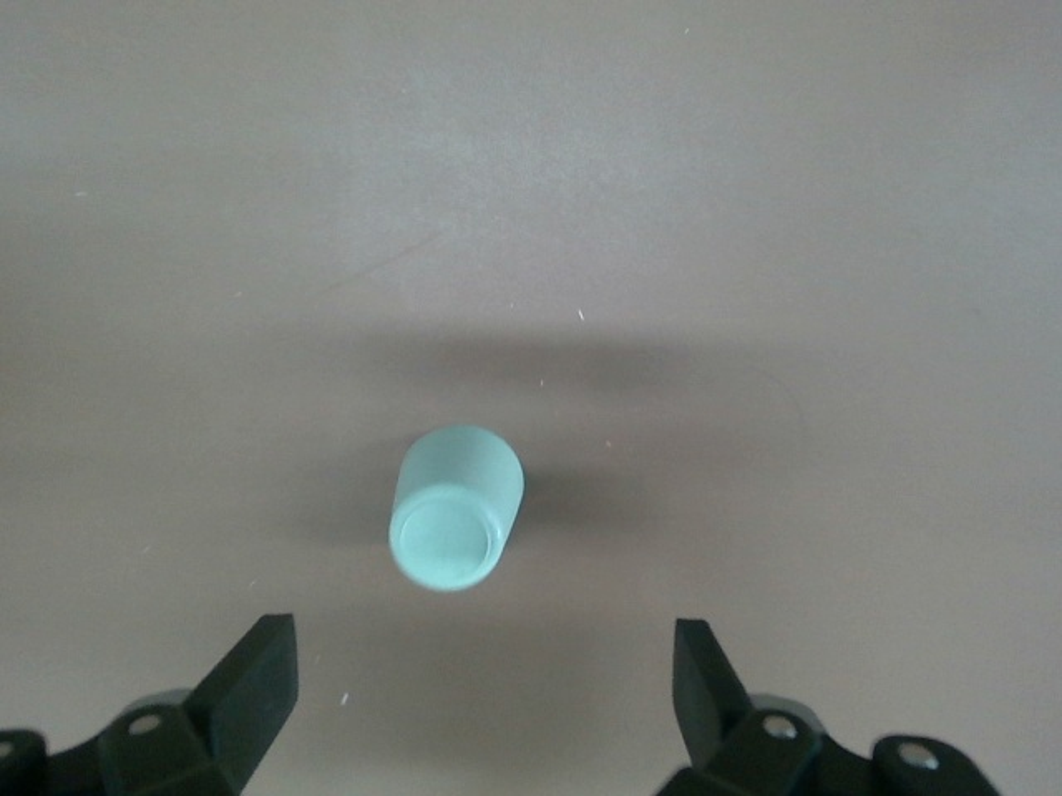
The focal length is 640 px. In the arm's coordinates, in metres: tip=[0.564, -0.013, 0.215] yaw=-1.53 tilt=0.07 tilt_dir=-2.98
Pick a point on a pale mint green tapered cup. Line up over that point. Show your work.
Pale mint green tapered cup: pixel (458, 493)
Spot straight below the gripper: (510, 429)
Gap right in the image: about -0.023 m
Gap up in the image: about -0.012 m
Image right, in the arm's axes = (cos(yaw), sin(yaw)) = (cos(-1.53), sin(-1.53)) = (0.041, -0.999)
Image up, in the arm's axes = (-sin(yaw), cos(yaw)) = (0.999, 0.041)
Move = gap right * image right + gap up * image up = -0.023 * (0.041, -0.999) + (-0.012) * (0.999, 0.041) = (-0.013, 0.022) m
Target = tip + move = (0.564, -0.013) + (-0.013, 0.022) = (0.551, 0.009) m
Distance to move = sqrt((-0.013)^2 + 0.022^2) = 0.026 m
Already lined up (within 0.02 m)? 0.026 >= 0.02, so no
